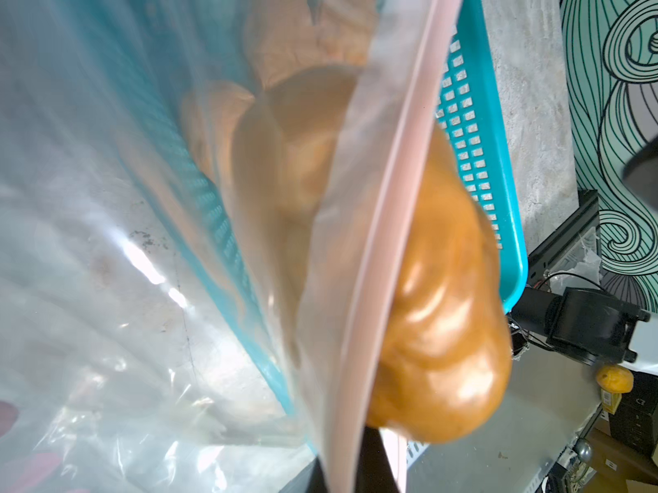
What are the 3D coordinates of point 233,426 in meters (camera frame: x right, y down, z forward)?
(-0.094, 0.168, 0.279)

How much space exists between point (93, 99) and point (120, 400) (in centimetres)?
21.8

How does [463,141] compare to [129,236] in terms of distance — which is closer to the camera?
[129,236]

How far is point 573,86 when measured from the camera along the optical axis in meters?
0.484

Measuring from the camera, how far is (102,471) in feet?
0.780

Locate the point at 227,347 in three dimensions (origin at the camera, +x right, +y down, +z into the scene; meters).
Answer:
(-0.095, 0.090, 0.268)

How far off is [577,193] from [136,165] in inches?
28.88

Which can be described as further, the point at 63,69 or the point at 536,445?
the point at 536,445

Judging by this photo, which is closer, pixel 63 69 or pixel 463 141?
pixel 63 69

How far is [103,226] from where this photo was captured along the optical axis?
0.725ft

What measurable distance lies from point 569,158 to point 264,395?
609 mm

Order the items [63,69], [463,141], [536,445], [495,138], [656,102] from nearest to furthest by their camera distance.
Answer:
[63,69]
[495,138]
[463,141]
[656,102]
[536,445]

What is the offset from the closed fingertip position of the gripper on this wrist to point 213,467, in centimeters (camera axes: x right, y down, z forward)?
(-11.9, 15.1, 18.2)

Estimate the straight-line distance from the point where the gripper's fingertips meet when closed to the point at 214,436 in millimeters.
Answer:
245

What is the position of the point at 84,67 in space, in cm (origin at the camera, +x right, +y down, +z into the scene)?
(-16.8, -11.7, 20.7)

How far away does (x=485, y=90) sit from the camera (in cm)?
22.8

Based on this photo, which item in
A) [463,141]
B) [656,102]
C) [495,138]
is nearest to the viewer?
[495,138]

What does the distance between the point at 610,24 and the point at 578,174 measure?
0.783 feet

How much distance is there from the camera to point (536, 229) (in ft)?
1.485

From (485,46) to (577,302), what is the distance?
31.3cm

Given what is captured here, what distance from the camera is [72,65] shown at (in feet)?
0.671

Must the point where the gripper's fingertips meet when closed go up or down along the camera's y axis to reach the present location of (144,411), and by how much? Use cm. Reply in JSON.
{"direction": "down", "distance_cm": 8.0}

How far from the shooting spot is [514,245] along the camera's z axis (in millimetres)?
271

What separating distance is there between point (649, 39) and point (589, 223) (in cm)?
28.7

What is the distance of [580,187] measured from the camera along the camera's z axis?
544 millimetres

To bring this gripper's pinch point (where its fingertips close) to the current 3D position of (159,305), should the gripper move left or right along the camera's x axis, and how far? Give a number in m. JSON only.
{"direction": "left", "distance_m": 0.148}

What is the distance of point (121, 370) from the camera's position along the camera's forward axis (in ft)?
0.773
